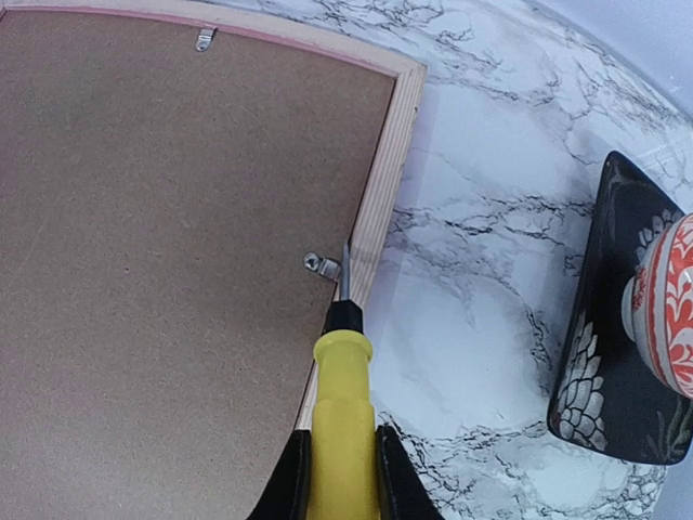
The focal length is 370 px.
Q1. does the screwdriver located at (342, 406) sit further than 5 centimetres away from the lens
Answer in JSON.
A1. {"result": true}

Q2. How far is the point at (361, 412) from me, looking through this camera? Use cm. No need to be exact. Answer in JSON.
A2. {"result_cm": 9}

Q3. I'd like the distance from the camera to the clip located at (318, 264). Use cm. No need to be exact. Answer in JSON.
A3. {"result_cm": 18}

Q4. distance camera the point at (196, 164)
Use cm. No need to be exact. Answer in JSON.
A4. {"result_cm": 18}

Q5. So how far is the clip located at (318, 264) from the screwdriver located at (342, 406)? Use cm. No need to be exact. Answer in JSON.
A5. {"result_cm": 10}

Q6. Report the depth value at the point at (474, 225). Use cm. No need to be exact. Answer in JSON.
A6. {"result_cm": 20}

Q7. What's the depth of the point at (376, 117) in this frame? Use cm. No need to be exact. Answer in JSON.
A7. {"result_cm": 20}

